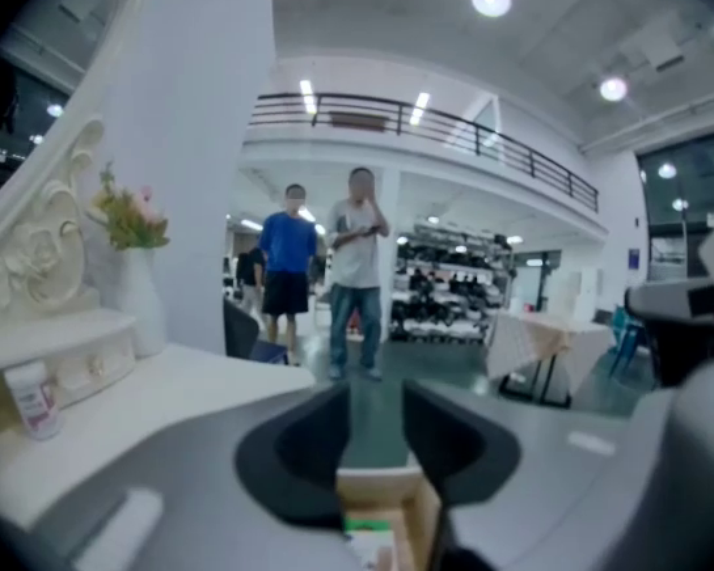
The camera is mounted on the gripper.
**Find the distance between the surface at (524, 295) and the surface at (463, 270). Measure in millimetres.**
4326 mm.

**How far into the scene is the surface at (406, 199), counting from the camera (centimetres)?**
342.5 cm.

